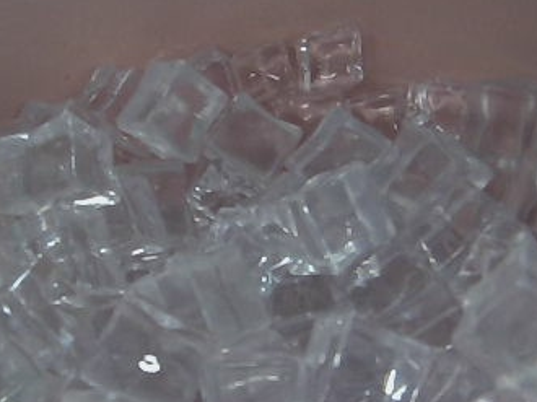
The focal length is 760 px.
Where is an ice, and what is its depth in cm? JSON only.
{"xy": [173, 109], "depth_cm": 23.0}
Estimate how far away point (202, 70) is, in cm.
24.1
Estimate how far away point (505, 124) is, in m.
0.213
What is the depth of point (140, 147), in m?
0.225
